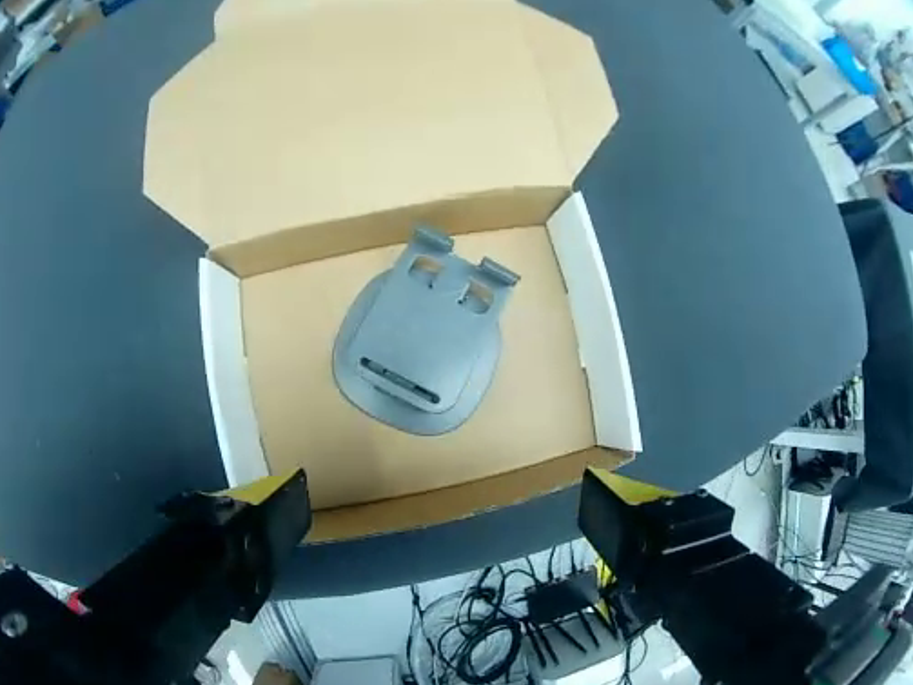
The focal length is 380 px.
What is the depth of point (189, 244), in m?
0.201
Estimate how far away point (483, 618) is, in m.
0.779
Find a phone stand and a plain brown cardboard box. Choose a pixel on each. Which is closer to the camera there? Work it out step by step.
Phone stand: pixel (416, 349), depth ≈ 19.5 cm
Plain brown cardboard box: pixel (374, 93), depth ≈ 17.3 cm
Depths: 17.3 < 19.5
Answer: plain brown cardboard box
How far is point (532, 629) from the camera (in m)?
0.791
